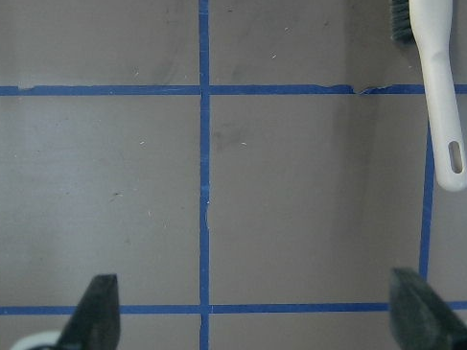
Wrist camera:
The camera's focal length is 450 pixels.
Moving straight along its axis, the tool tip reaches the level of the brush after 0.246 m.
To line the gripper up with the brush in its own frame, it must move 0.133 m up.
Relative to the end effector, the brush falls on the right.
